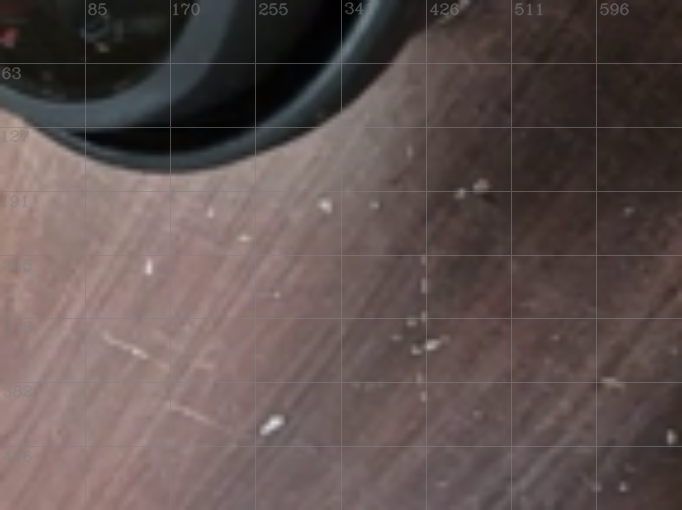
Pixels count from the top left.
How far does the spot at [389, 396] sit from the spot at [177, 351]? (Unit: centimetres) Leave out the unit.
7.2
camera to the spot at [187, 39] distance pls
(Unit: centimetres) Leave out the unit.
8.2
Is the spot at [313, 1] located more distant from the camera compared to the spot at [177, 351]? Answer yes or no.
no
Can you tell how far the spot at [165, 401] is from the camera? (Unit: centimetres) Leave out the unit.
26.5
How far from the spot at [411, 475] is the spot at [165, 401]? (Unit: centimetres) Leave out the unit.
8.7
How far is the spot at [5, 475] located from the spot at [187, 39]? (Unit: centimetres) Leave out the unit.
28.0
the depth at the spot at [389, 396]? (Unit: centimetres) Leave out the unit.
23.8
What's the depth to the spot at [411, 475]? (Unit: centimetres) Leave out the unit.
24.5
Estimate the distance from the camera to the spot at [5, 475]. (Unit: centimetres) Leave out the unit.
30.6
